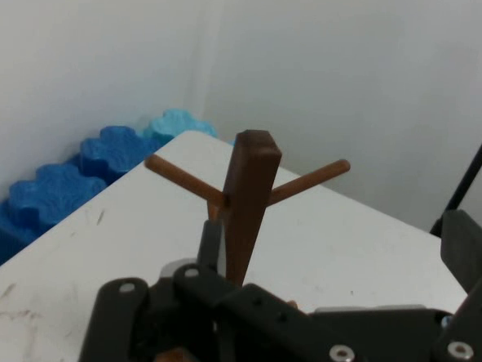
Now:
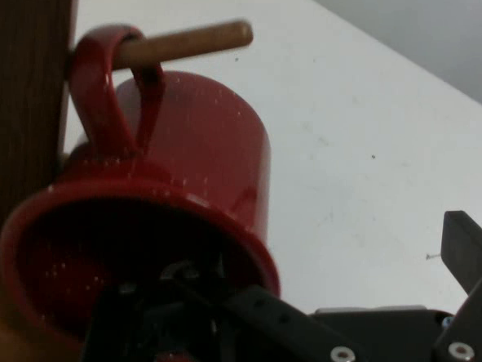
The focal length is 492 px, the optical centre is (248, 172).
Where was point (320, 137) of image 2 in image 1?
[316, 286]
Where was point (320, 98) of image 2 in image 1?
[309, 254]
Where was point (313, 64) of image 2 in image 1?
[298, 226]
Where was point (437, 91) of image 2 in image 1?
[384, 225]
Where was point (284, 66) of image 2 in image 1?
[280, 234]
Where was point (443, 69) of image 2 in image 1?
[386, 175]
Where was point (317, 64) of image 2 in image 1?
[301, 225]
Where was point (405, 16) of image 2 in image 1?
[349, 141]
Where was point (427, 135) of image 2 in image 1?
[383, 264]
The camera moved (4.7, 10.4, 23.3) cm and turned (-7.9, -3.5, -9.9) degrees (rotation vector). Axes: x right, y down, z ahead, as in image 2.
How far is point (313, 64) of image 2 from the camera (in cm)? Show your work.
Same point in image 1: (298, 226)
Lens distortion: small
Without the rotation = (298, 226) rotated by (7.9, 3.5, 9.9) degrees = (324, 169)
Shift in y = 169 − 64 = 105 px
Pixels from centre = 169 − 172 = -3 px
Depth = (focal length × move down − pixels from centre × move ahead) / shift = (492 × 10.4 − (-3) × 23.3) / 105 = (5116.8 − (-69.9)) / 105 = 5186.7 / 105 = 49.4 cm
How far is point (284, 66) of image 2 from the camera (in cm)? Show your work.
Same point in image 1: (280, 234)
Lens distortion: small
Without the rotation = (280, 234) rotated by (7.9, 3.5, 9.9) degrees = (305, 173)
Shift in y = 173 − 66 = 107 px
Pixels from centre = 173 − 172 = 1 px
Depth = (focal length × move down − pixels from centre × move ahead) / shift = (492 × 10.4 − 1 × 23.3) / 107 = (5116.8 − 23.3) / 107 = 5093.5 / 107 = 47.6 cm
